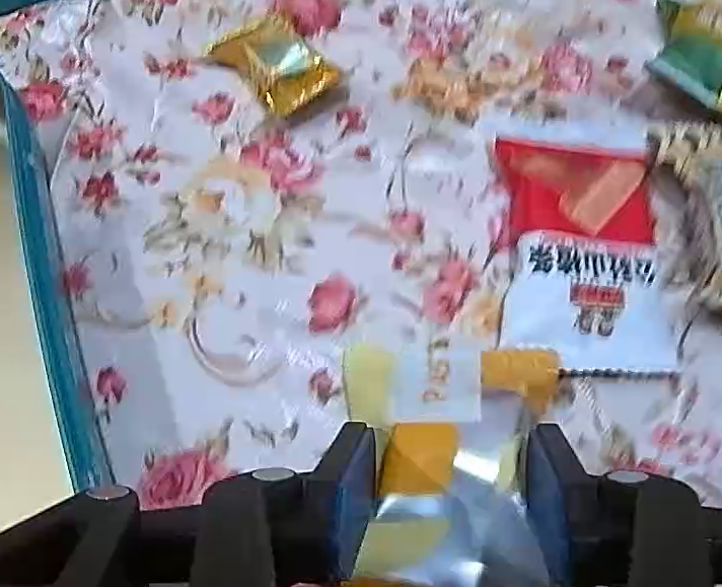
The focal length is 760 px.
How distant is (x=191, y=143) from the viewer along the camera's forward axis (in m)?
0.235

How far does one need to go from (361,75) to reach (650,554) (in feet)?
0.660

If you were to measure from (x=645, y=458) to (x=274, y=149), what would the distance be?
5.61 inches

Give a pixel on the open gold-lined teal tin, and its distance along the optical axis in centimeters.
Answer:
[40, 234], 18.4 centimeters

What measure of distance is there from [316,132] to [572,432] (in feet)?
0.399

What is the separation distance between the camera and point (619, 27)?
25.7cm

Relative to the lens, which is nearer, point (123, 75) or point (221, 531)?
point (221, 531)

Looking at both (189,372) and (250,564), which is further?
(189,372)

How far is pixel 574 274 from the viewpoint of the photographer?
194 mm

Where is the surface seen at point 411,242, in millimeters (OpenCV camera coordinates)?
(14, -14, 215)

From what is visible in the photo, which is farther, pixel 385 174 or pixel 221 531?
pixel 385 174

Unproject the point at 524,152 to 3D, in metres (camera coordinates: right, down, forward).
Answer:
(0.047, -0.041, 0.214)

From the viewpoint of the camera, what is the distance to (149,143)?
237 mm

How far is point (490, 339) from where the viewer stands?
0.652 ft

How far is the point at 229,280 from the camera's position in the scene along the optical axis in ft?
0.691

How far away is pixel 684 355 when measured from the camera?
19.4 cm

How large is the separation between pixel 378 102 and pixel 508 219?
59 millimetres

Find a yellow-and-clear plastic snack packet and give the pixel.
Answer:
(438,498)

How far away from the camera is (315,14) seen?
26.0 cm
